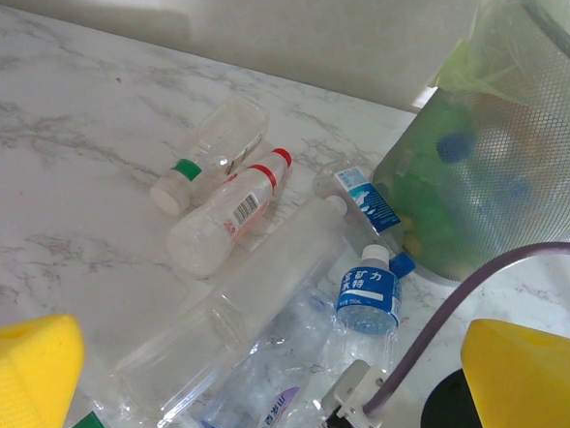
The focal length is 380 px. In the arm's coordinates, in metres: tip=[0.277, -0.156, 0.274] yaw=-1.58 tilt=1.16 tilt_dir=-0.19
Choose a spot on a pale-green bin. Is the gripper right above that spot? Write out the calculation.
Pale-green bin: pixel (483, 153)
Spot straight below the gripper: (154, 427)
Gap right in the picture ≈ 0.250 m
Gap up in the picture ≈ 0.231 m
Picture right, in the arm's axes = (cos(yaw), sin(yaw)) = (cos(-1.58), sin(-1.58)) = (-0.009, -1.000)
Picture up, in the arm's axes = (-sin(yaw), cos(yaw)) = (1.000, -0.009)
Move = gap right × picture right + gap up × picture up = 0.250 × (-0.009, -1.000) + 0.231 × (1.000, -0.009) = (0.229, -0.252) m
Goal = tip + move = (0.277, -0.156) + (0.229, -0.252) = (0.506, -0.408) m
Length of the move = √(0.229² + (-0.252)²) = 0.341 m
Lined up (within 0.02 m)? 0.341 ≥ 0.02, so no
